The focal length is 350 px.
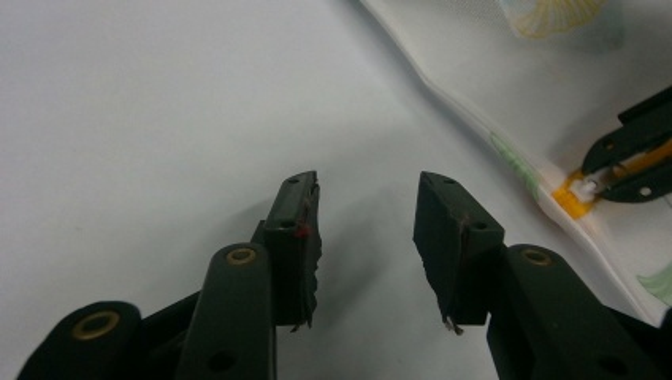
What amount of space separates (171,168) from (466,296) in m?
0.113

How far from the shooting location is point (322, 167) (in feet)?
0.446

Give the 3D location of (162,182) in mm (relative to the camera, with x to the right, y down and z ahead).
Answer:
(-66, -3, 131)

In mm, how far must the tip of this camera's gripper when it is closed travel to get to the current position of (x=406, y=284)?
31

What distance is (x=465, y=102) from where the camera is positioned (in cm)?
14.9

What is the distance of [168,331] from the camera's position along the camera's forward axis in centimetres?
6.5

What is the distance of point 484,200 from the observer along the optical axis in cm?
13.6

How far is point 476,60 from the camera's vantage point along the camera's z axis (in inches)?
6.16

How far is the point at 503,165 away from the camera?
0.463ft

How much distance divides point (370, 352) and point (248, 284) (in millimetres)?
68

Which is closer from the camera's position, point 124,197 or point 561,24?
point 124,197

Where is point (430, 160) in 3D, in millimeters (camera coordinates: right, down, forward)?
(38, -12, 140)

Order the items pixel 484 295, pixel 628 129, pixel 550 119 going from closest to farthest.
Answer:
pixel 484 295
pixel 628 129
pixel 550 119

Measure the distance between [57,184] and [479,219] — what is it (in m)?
0.146

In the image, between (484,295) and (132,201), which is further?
(132,201)

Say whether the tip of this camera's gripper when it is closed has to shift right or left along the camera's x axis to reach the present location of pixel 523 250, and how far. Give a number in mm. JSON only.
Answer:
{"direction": "right", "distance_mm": 30}

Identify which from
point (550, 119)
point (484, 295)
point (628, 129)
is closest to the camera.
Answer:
point (484, 295)

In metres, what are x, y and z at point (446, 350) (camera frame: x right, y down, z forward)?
(0.036, 0.053, 0.113)

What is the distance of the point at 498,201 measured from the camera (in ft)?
0.447

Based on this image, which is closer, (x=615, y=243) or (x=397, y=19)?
(x=615, y=243)

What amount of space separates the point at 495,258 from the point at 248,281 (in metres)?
0.052

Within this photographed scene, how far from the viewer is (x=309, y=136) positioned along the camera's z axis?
0.140 metres

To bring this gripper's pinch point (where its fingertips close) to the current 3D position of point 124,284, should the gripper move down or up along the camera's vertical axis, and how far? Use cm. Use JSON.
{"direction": "down", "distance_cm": 2.5}

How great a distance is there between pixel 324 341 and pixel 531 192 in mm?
98

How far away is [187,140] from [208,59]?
0.041 m

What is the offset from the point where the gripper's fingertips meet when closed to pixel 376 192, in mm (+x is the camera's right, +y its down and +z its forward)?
(6, -7, 20)

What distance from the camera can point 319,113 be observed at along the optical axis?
14.5cm
